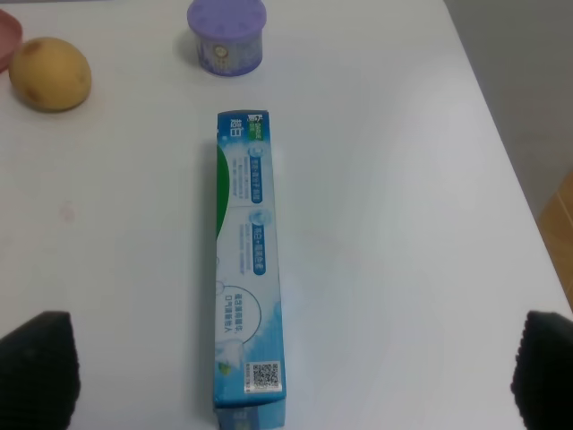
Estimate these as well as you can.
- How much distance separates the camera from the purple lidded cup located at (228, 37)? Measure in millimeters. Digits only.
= 486
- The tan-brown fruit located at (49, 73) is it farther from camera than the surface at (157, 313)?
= Yes
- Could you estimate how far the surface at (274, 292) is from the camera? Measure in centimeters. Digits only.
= 32.9
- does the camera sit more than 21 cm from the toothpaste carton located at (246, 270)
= Yes
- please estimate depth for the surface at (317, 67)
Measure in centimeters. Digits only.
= 54.9
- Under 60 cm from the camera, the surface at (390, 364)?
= Yes
